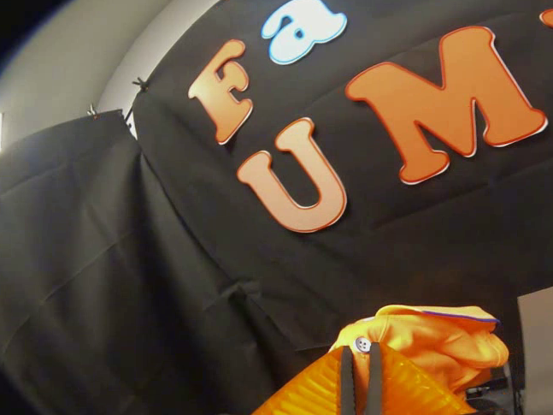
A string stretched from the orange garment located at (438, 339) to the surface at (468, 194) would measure 21.7in.
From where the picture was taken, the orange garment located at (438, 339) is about 4.8in away.
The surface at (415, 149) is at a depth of 22.3in.
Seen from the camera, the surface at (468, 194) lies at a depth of 20.9in.
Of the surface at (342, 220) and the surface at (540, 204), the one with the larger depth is the surface at (342, 220).
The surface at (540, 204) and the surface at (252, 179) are 31.8in apart.
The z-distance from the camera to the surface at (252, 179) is 34.6in.
